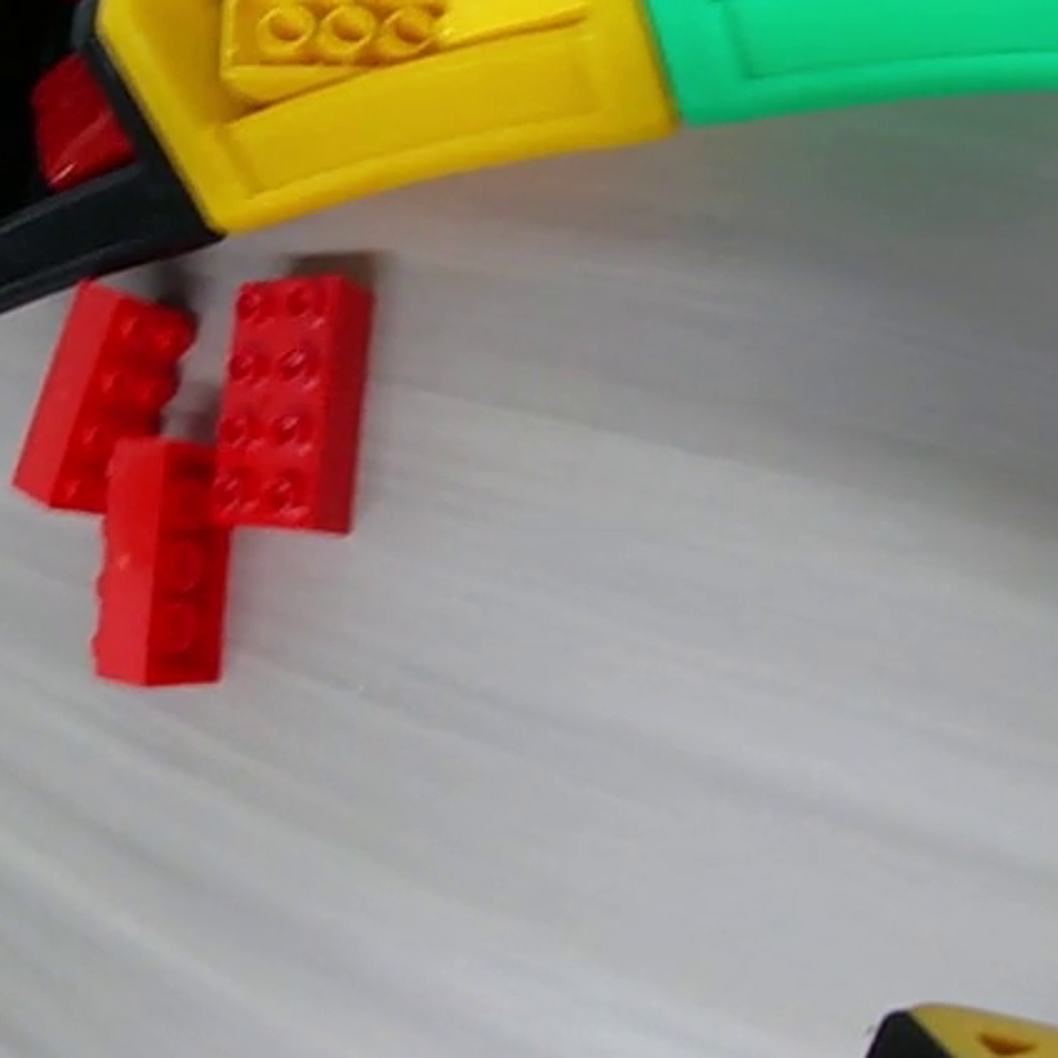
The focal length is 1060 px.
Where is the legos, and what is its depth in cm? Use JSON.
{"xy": [290, 400], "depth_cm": 25.7}
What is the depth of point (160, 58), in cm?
22.1
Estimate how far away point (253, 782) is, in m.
0.281
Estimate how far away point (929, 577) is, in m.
0.204
